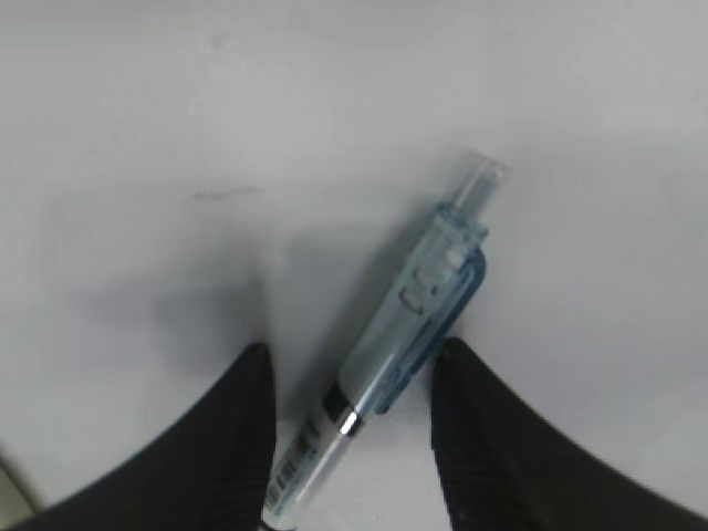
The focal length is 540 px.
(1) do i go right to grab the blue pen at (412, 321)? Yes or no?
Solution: Yes
